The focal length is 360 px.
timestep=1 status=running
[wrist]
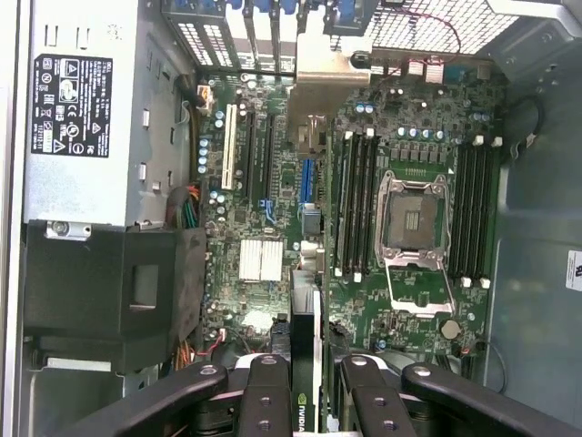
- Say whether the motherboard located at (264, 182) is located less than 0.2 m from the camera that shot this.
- nope
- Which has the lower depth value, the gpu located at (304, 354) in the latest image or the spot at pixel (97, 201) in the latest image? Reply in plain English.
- Closer: the gpu located at (304, 354) in the latest image
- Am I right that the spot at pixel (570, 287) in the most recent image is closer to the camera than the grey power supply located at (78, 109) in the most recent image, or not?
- nope
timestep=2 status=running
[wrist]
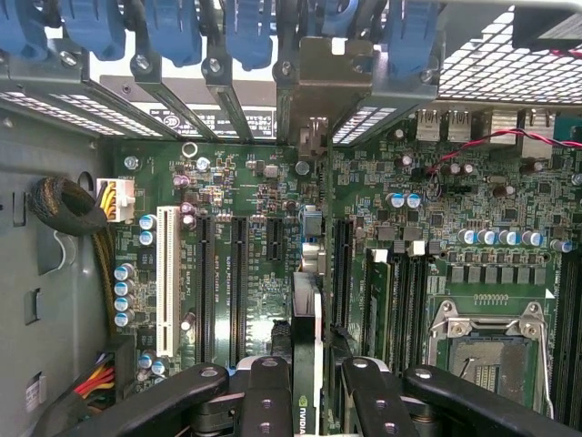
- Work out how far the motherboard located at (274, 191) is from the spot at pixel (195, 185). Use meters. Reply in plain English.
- roughly 0.047 m
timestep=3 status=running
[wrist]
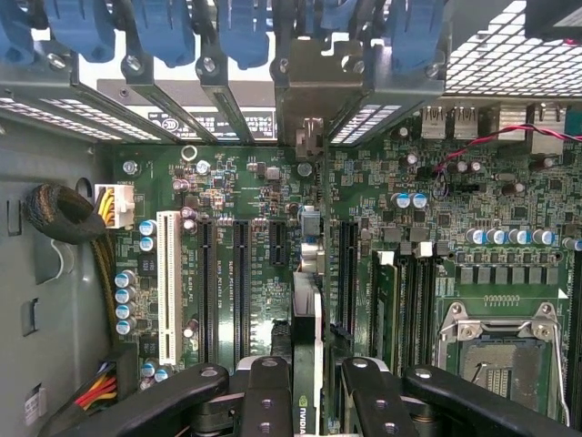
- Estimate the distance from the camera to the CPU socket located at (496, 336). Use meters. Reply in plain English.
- Somewhere near 0.215 m.
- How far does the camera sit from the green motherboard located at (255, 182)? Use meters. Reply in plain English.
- 0.208 m, roughly.
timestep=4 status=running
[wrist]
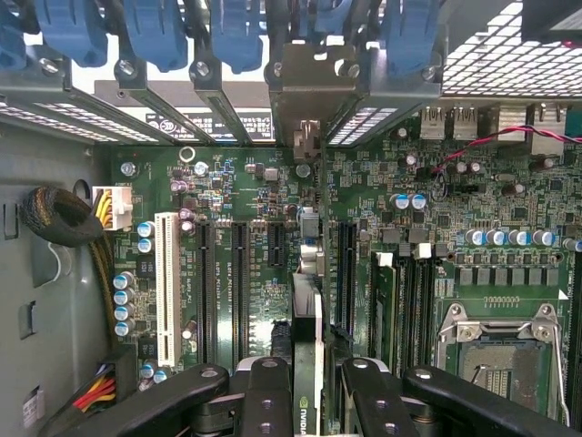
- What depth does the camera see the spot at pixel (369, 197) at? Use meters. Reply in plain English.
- 0.208 m or so.
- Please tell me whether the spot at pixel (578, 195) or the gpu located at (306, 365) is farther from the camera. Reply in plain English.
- The spot at pixel (578, 195), by depth.
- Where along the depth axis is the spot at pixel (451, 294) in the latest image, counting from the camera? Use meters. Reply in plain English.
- About 0.213 m from the camera.
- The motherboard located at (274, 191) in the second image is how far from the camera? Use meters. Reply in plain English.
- 0.213 m from the camera.
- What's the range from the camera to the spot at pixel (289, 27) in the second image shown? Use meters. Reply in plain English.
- About 0.097 m.
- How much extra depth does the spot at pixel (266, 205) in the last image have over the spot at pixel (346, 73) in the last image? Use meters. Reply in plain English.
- Around 0.113 m, I think.
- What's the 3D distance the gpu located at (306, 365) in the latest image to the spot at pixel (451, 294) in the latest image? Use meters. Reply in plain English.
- Best guess: 0.129 m.
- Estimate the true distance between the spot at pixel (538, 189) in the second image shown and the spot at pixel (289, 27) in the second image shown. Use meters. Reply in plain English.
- Best guess: 0.199 m.
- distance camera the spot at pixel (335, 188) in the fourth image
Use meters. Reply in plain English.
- Roughly 0.208 m.
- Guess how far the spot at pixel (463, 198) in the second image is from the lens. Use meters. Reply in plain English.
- I'd estimate 0.217 m.
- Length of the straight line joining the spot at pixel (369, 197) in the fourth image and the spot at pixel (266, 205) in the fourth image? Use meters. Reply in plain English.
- Approximately 0.060 m.
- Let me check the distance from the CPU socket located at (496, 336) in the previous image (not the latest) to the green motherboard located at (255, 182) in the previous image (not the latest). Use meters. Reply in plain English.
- My estimate is 0.173 m.
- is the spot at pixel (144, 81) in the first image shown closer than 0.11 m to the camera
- nope
